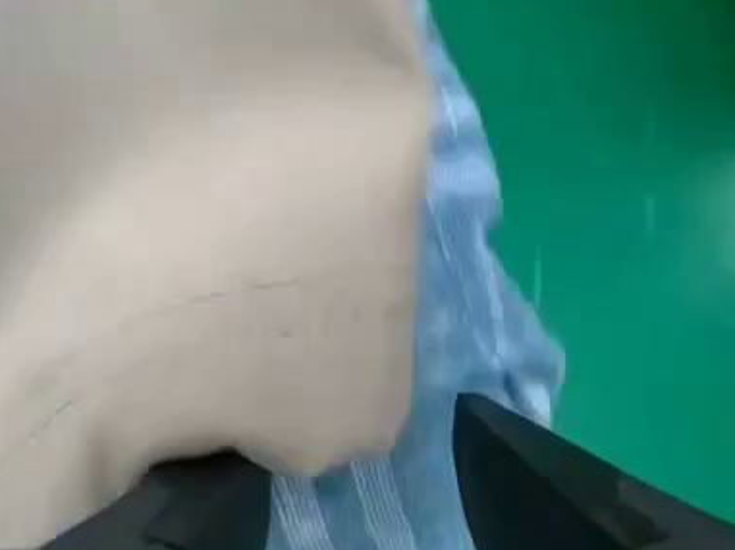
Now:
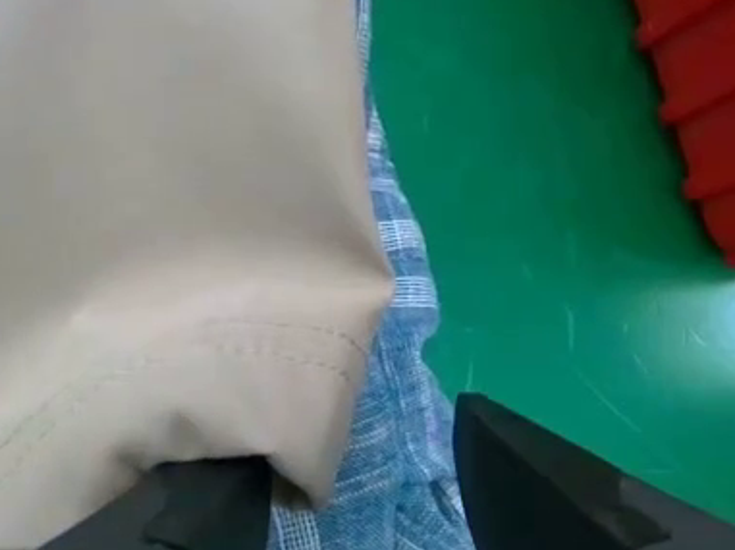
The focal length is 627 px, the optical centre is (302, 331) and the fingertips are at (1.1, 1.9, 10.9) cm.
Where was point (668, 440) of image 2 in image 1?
out of view
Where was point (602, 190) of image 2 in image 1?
[685, 47]
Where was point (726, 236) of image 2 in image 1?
out of view
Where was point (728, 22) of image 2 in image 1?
out of view
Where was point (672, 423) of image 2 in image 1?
out of view
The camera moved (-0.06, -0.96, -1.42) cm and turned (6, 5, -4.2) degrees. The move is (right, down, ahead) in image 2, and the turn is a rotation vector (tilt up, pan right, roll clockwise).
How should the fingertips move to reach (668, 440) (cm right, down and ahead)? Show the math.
Match in image 1: out of view, so can't triangulate
Estimated depth ≈ 23.7 cm
Right of the camera ≈ 14.0 cm
Down from the camera ≈ 4.2 cm
From the fingertips = (right, down, depth) - fingertips = (14.0, 4.2, 23.7) - (1.1, 1.9, 10.9) = (12.9, 2.3, 12.8) cm
Is that point where the fingertips would close? no
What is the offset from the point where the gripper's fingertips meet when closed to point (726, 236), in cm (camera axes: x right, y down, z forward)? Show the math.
Match in image 1: out of view, so can't triangulate
Estimated depth ≈ 24.7 cm
Right of the camera ≈ 16.9 cm
Down from the camera ≈ -3.8 cm
From the fingertips = (right, down, depth) - fingertips = (16.9, -3.8, 24.7) - (1.1, 1.9, 10.9) = (15.8, -5.7, 13.8) cm
Is that point where the fingertips would close? no
